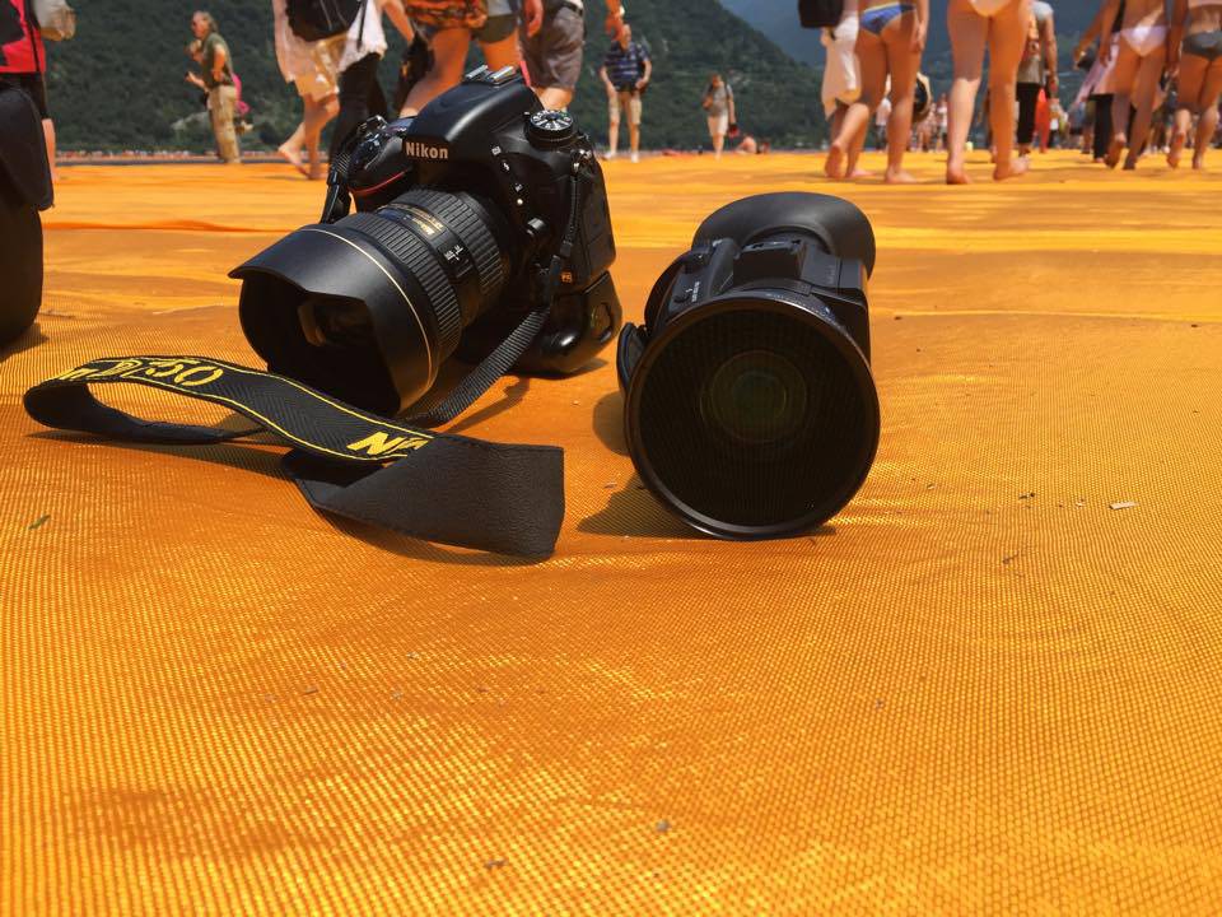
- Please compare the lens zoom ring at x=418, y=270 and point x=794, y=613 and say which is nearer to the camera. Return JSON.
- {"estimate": "point x=794, y=613"}
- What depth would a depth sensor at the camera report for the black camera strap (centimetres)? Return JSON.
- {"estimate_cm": 69.9}
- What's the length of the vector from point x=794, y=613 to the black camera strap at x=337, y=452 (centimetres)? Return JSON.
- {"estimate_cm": 21.0}
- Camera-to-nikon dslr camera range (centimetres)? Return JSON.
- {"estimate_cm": 80.1}
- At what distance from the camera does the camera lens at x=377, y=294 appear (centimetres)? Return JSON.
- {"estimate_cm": 75.0}
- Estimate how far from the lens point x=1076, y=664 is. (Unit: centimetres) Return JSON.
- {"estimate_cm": 56.3}
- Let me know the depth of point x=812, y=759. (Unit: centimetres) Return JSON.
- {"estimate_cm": 52.1}
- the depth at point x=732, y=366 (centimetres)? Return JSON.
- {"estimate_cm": 66.5}
